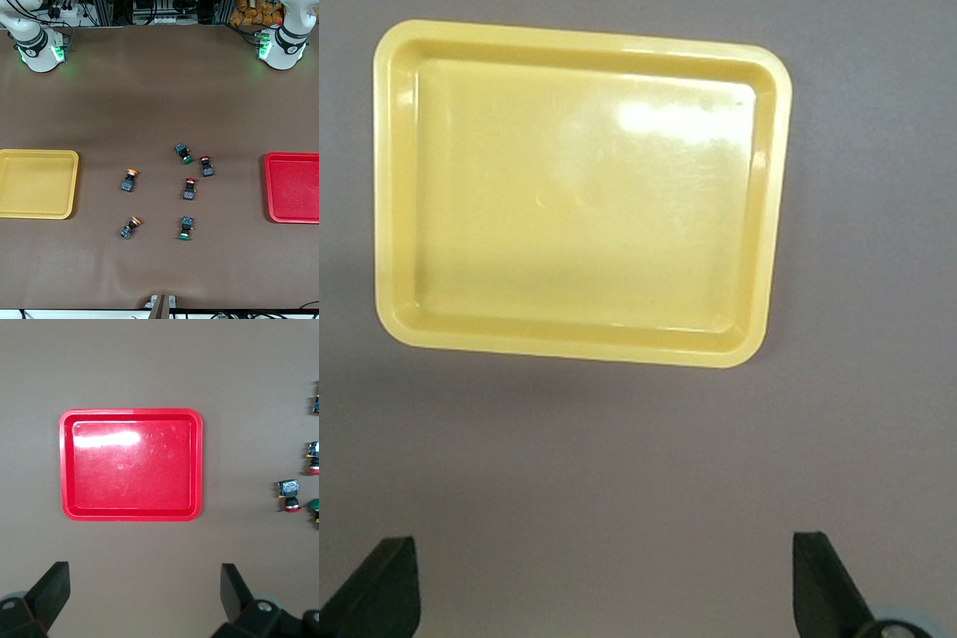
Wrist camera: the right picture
From the lens, the yellow tray @ (582, 191) is about 0.543 meters away.
In camera coordinates, point (558, 347) has a depth of 0.548 meters.
Point (326, 482) appears at a camera distance of 0.604 meters.
The actual distance between point (326, 482) and the yellow tray @ (582, 191) is close to 0.365 meters.
The depth of point (408, 277) is 0.554 meters.
